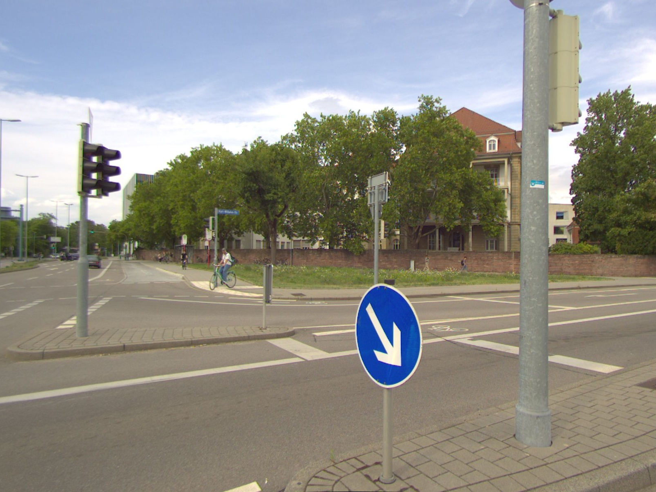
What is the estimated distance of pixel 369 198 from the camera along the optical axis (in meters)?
18.7

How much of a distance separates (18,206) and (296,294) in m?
58.1

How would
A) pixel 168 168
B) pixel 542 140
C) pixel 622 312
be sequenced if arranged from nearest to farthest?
pixel 542 140, pixel 622 312, pixel 168 168

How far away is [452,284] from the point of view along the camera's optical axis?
21.0 m

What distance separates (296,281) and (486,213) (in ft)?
100.0

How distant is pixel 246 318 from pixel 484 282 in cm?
1675

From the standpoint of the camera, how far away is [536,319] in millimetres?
9712

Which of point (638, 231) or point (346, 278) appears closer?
point (346, 278)

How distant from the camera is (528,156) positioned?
9.35 feet

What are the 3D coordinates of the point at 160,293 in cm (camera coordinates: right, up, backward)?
(-596, -164, -1493)

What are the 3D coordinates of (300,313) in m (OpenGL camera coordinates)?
(-0.70, -1.72, -10.68)

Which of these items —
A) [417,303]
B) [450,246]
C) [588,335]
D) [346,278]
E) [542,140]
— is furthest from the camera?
[450,246]

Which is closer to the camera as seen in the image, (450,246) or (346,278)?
(346,278)

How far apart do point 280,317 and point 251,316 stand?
731mm

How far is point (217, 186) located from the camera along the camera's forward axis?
180 feet

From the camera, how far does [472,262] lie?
142 feet

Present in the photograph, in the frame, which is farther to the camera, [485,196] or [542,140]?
[485,196]

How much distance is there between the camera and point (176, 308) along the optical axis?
11449 millimetres

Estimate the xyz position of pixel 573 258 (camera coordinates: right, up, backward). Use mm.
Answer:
(25860, -1287, -40702)

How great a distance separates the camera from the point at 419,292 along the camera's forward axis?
1777cm

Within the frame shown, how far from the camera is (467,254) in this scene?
143 ft

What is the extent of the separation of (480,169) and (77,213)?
48.3m

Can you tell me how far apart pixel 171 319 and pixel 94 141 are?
4169mm
